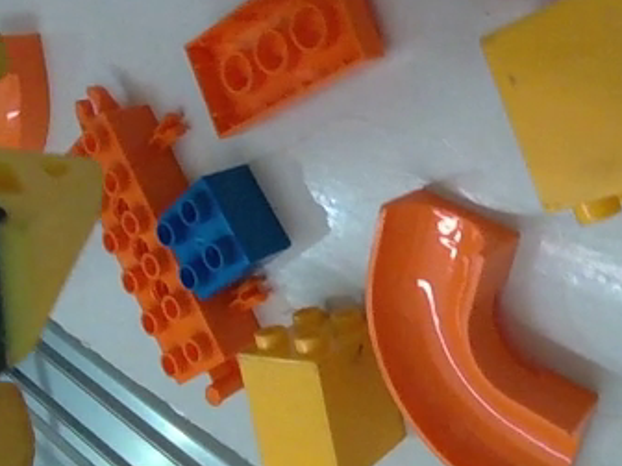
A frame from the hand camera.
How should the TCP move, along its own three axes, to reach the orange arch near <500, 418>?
The gripper should go 1.1 inches right, 2.8 inches down and 2.7 inches forward.
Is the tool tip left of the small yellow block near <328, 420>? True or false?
False
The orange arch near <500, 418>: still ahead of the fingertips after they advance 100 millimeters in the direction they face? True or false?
False
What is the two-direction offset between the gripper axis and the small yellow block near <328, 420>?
Move 0.6 inches left and 3.1 inches down.
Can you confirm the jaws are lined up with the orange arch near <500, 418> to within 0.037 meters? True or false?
False
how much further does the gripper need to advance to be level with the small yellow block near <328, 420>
About 3.0 inches along the axis.
